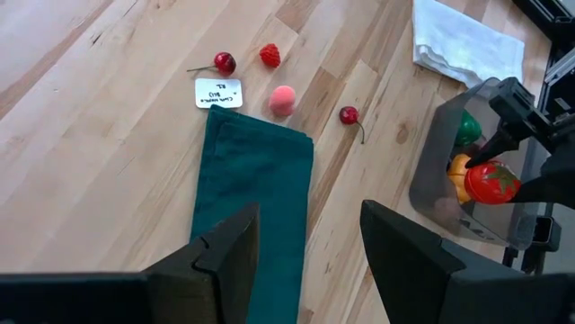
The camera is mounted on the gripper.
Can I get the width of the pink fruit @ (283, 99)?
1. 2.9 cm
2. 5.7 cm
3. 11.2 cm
1
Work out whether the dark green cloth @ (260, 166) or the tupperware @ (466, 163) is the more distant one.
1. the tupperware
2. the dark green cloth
1
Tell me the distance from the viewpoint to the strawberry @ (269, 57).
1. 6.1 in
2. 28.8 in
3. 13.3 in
3
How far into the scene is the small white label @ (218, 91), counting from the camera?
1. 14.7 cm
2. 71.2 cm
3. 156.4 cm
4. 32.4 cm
4
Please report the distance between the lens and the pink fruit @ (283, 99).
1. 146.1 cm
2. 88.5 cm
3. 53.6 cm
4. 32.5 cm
4
